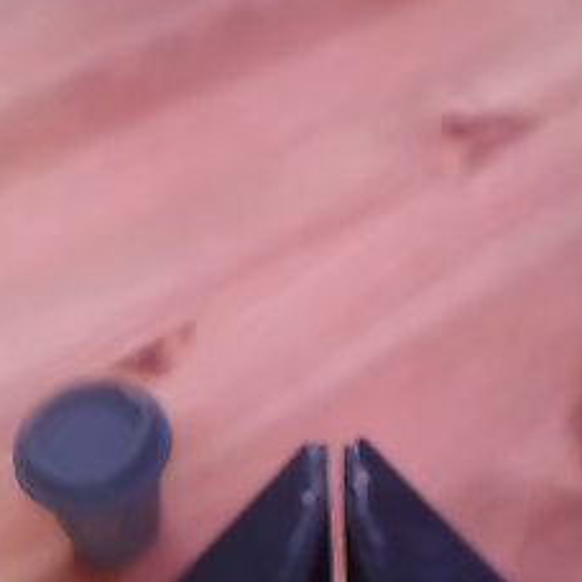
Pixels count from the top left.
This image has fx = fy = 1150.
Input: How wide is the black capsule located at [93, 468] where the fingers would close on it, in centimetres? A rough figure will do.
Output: 3 cm.
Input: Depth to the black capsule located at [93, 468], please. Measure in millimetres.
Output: 257 mm.
